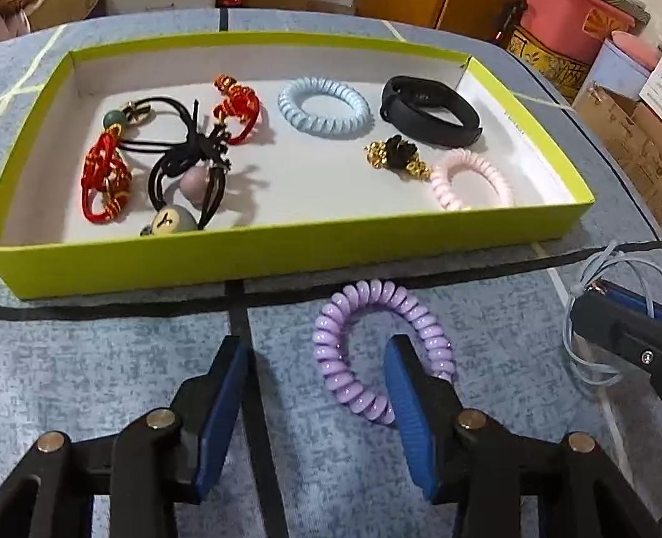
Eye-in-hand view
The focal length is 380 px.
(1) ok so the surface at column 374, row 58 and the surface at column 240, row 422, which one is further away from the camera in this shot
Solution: The surface at column 374, row 58
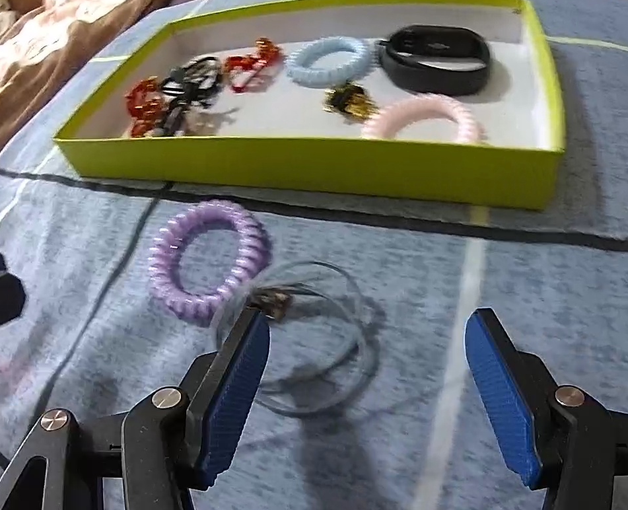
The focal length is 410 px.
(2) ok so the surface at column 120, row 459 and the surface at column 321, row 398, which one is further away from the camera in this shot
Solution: The surface at column 321, row 398
